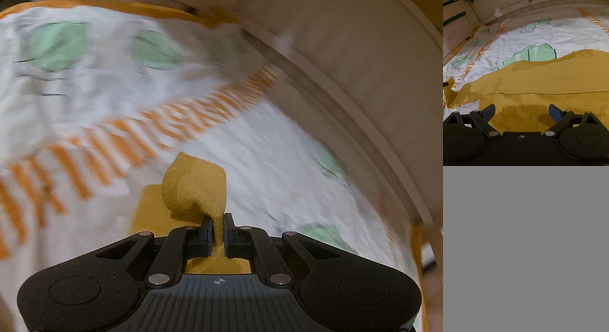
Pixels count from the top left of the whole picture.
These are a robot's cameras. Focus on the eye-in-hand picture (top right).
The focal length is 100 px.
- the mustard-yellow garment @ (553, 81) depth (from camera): 222 millimeters
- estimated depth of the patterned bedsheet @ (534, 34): 515 millimeters
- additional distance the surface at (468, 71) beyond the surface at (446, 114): 210 millimeters
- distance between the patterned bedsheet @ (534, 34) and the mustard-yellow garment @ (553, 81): 409 millimeters
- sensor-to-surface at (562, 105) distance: 175 millimeters
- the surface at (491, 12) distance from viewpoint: 938 millimeters
